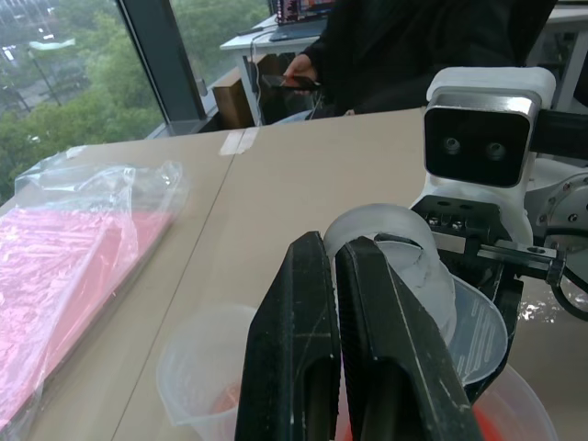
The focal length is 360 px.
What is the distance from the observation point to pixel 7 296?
37.3cm

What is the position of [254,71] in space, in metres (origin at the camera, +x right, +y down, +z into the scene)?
(-0.148, -0.572, 1.354)

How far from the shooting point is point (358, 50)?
0.904 meters

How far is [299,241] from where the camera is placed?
0.287ft

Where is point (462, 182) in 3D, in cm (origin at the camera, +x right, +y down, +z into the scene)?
(8.5, -2.1, 18.2)

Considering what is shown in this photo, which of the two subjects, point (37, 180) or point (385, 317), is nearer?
point (385, 317)

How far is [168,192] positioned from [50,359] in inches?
9.74

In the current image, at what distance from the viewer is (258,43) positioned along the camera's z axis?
1256 mm

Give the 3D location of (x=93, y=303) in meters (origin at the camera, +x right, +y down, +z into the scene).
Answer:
(-0.202, 0.081, 0.361)

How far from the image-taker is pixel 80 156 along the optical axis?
0.732 meters

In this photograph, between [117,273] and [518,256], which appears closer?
[518,256]

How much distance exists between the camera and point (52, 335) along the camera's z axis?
328mm

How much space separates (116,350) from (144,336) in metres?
0.026

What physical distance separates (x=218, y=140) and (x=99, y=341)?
421 millimetres

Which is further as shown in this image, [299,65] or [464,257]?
[299,65]

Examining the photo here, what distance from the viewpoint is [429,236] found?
111 millimetres

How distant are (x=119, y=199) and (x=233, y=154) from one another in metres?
0.197

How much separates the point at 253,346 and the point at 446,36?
35.65 inches

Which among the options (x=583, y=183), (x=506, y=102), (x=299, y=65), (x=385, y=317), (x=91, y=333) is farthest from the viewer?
(x=299, y=65)

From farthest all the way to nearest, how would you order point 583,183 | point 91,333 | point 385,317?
1. point 91,333
2. point 583,183
3. point 385,317

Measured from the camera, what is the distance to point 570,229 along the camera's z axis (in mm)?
197

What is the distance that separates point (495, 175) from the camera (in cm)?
16.2
